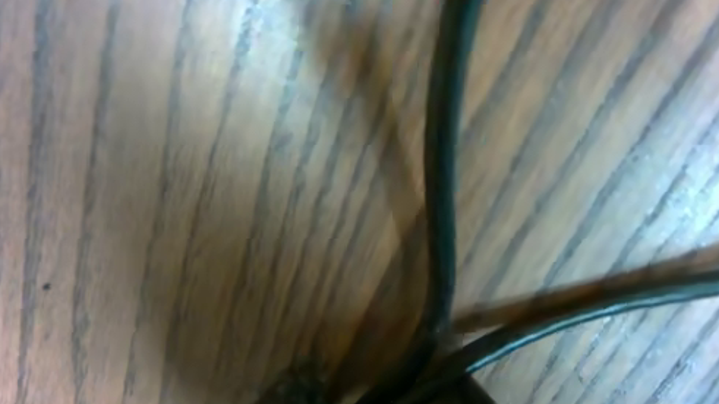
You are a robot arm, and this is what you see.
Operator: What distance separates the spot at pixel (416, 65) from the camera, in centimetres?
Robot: Roughly 8 cm.
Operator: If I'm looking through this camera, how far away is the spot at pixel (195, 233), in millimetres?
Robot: 90 mm.
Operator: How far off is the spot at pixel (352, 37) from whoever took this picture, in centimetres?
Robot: Maybe 8 cm.
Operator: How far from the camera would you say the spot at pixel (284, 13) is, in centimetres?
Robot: 8 cm, roughly.
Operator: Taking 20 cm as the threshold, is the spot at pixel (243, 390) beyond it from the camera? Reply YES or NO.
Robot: NO
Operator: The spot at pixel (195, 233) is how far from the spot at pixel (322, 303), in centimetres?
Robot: That's roughly 3 cm.
